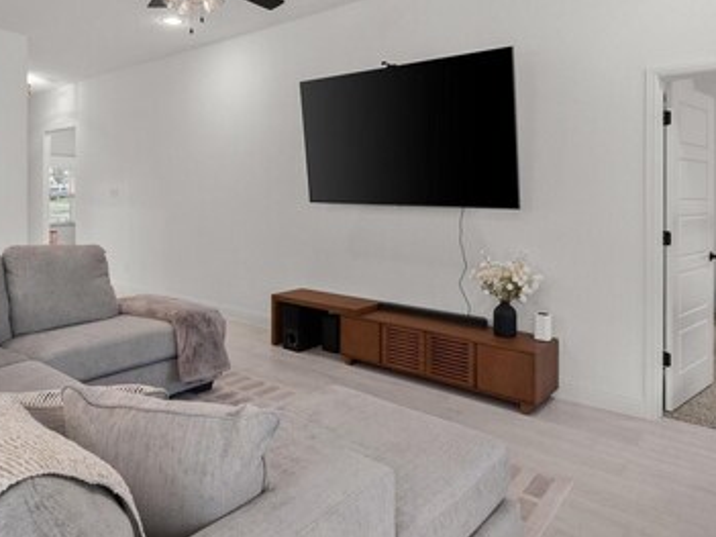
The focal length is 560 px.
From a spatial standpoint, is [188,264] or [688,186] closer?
[688,186]

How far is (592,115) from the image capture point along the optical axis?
130 inches

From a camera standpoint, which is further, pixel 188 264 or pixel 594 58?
pixel 188 264

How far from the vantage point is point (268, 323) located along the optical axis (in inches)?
205

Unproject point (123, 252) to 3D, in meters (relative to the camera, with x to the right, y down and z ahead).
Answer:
(-2.93, -0.22, 6.80)

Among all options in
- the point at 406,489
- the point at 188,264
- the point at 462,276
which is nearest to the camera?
the point at 406,489

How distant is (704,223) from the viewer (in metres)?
3.71

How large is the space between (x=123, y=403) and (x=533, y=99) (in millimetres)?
3144

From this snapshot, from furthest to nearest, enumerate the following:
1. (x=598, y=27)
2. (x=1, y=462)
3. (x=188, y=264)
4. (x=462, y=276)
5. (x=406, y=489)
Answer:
(x=188, y=264)
(x=462, y=276)
(x=598, y=27)
(x=406, y=489)
(x=1, y=462)

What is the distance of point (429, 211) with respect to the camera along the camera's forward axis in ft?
13.4

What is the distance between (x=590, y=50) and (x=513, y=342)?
5.88 feet

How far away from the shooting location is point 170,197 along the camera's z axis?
6055 millimetres

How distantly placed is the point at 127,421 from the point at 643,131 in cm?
308

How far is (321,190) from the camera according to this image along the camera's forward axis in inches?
176

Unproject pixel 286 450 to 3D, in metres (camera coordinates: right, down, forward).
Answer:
(-0.18, 0.43, 1.41)

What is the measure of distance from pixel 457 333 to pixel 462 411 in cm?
48

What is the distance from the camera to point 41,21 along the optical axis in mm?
4618

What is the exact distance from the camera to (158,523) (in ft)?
3.55

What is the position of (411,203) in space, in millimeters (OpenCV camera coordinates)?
(365, -478, 3955)

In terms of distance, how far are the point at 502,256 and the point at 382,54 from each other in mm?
1781

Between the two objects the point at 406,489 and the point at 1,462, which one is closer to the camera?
the point at 1,462

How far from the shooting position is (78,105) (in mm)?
7139

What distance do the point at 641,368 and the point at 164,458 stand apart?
2.98m
